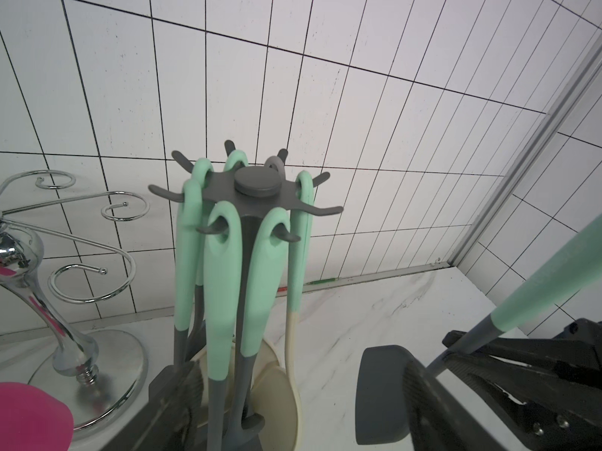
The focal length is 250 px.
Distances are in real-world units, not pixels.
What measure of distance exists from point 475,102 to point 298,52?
38.6cm

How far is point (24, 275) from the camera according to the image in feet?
0.781

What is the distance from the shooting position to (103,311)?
0.470 m

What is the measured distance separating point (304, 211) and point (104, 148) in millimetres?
365

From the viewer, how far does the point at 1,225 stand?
0.216 m

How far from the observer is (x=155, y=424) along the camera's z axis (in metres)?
0.067

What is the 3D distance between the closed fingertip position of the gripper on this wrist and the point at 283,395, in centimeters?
22.5

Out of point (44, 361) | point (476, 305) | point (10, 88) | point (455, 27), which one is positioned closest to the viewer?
point (10, 88)

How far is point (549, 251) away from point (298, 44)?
747 millimetres

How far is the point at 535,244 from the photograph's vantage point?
2.173 feet

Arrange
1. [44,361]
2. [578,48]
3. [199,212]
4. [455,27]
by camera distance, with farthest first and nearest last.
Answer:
[578,48]
[455,27]
[44,361]
[199,212]

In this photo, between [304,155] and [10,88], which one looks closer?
[10,88]

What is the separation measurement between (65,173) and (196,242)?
336 mm

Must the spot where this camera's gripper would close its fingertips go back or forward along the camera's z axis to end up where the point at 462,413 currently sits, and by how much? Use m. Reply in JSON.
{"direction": "back", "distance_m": 0.027}

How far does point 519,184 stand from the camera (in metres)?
0.686

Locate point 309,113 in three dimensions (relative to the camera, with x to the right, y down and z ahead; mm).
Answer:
(15, -174, 420)

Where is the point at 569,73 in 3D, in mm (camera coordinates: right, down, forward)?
(578, -309, 554)

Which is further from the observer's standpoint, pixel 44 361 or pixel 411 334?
pixel 411 334

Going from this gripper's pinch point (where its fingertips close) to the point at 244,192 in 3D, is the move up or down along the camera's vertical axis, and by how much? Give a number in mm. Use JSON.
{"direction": "up", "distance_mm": 67}

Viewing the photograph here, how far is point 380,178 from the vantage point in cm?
54.7

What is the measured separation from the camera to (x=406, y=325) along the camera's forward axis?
60.1 cm

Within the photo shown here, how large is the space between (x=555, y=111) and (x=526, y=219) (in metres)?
0.246

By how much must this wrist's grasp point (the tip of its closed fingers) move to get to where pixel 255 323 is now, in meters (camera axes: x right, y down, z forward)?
(-0.027, 0.007, 0.063)

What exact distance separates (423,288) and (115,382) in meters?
0.709

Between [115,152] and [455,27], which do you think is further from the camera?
[455,27]

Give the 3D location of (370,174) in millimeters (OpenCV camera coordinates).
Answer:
(146, -100, 531)

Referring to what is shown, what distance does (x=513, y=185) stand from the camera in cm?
68.6
